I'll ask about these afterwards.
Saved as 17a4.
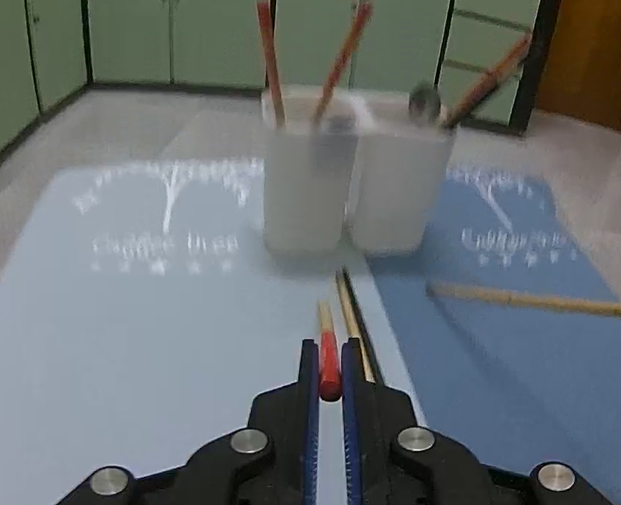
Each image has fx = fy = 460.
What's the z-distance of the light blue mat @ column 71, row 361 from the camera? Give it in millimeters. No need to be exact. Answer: 280 mm.
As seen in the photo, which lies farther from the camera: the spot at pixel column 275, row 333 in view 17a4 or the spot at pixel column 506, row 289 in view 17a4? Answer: The spot at pixel column 506, row 289 in view 17a4.
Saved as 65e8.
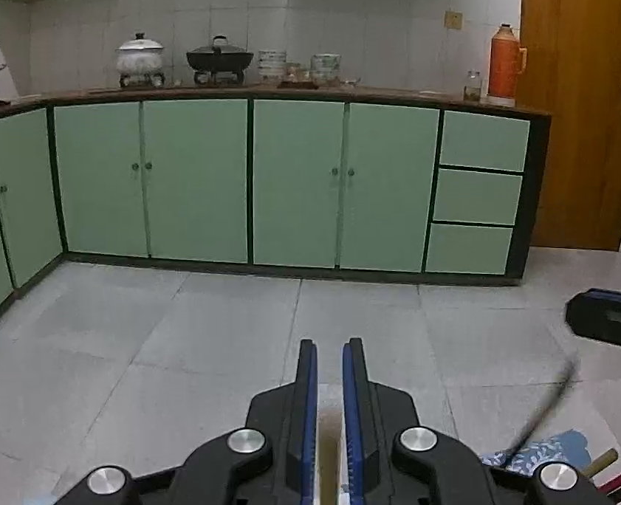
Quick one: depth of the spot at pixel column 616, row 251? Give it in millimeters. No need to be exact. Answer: 2389 mm.
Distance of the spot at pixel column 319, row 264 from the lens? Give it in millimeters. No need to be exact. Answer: 1936 mm.
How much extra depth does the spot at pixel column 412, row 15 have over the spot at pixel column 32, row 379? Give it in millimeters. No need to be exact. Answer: 759 mm.
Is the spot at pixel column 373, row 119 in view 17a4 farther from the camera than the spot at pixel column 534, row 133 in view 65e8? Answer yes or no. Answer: No.
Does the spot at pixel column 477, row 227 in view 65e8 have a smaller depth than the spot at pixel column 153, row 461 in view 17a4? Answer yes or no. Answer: No.
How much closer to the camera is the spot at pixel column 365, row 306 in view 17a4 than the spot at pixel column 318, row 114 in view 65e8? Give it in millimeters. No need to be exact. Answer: 1327 mm.
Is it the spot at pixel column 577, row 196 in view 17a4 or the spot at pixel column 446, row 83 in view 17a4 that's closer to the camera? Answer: The spot at pixel column 577, row 196 in view 17a4.
